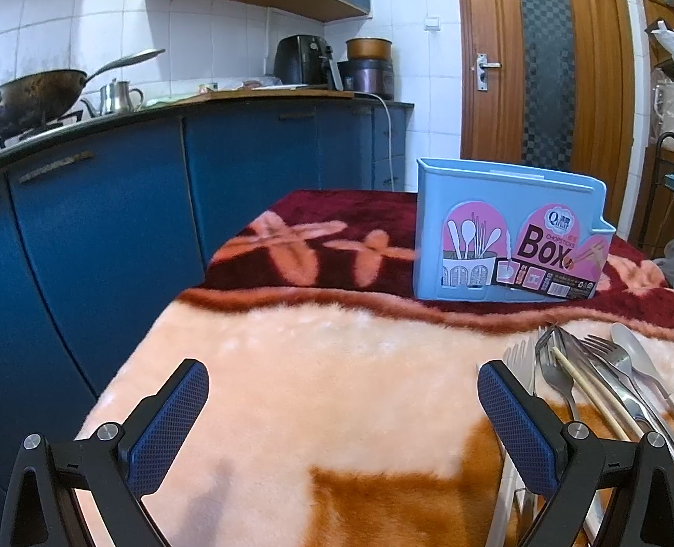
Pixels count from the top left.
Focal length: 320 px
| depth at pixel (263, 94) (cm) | 65.8 |
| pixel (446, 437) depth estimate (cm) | 14.0 |
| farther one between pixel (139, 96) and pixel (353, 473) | pixel (139, 96) |
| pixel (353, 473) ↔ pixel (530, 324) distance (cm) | 16.8 |
